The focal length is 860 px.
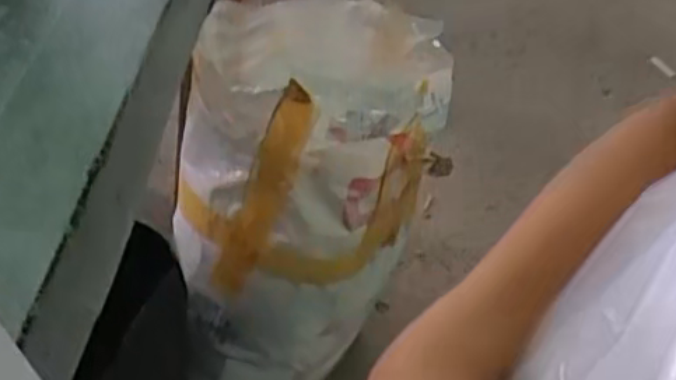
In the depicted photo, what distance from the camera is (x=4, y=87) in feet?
1.563

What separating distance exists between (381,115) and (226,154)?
208mm

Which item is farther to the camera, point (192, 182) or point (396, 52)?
point (396, 52)

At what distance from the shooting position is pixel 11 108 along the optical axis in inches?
18.35

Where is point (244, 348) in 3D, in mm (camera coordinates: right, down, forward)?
(-133, 224, 1206)

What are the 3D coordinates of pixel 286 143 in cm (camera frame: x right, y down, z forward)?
(-6.2, -5.5, 101.7)

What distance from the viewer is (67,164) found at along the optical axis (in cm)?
44.4

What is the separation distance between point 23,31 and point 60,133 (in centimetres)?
9.4

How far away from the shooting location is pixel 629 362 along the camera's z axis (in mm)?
244

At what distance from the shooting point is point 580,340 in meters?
0.266

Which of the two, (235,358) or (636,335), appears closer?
(636,335)

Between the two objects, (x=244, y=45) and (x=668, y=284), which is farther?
(x=244, y=45)

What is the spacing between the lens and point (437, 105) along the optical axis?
3.696ft

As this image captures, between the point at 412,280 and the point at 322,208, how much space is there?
580mm

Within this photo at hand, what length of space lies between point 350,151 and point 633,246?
748mm

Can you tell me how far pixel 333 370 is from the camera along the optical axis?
1.318m

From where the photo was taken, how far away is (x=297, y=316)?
1174 millimetres

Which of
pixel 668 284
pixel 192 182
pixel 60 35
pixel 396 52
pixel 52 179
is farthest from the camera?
pixel 396 52

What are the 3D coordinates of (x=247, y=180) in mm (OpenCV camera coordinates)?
(-114, -11, 1068)

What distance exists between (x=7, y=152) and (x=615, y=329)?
1.063ft

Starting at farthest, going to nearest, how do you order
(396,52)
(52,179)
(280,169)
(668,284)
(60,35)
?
(396,52), (280,169), (60,35), (52,179), (668,284)

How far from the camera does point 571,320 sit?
0.895 feet

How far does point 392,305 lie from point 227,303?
44.7 cm
